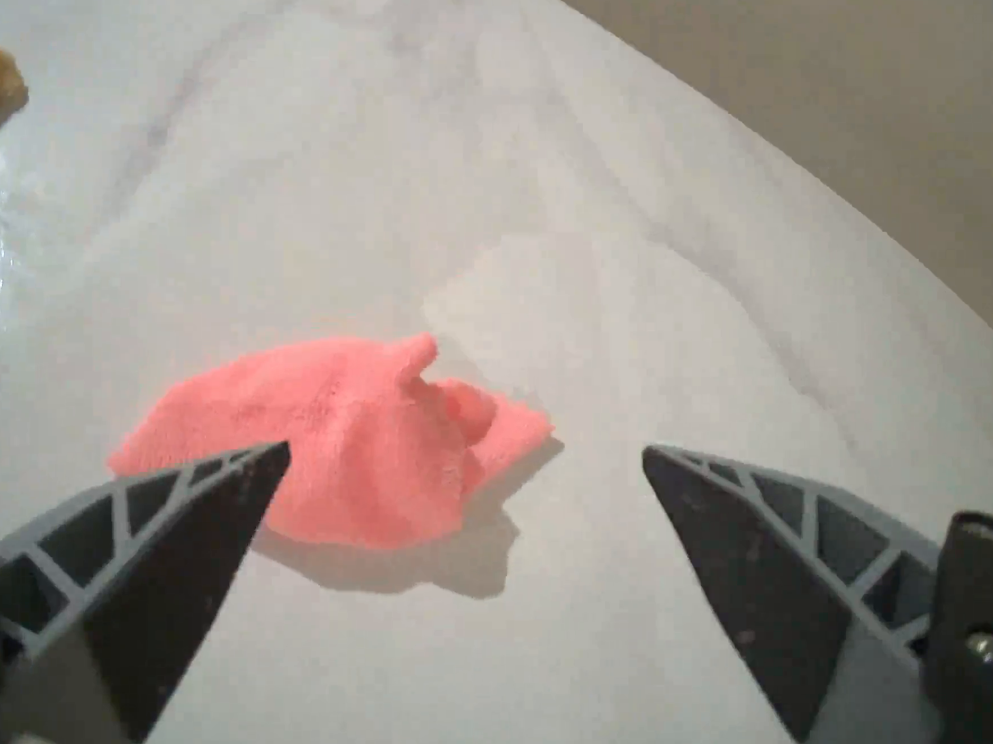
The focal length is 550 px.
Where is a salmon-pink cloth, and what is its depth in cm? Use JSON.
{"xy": [394, 450], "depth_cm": 20.8}
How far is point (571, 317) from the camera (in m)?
0.341
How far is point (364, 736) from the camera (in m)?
0.177
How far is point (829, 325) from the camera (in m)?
0.443
